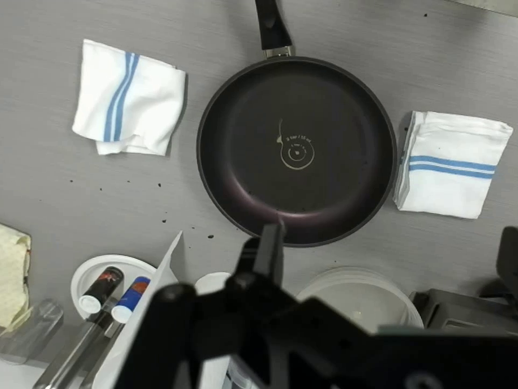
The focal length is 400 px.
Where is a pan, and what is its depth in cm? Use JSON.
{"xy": [296, 138], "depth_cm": 63.5}
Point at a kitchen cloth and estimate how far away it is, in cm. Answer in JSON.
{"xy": [131, 84], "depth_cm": 59.4}
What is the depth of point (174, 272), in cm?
77.1
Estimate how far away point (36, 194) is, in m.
0.73
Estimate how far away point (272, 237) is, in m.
0.14
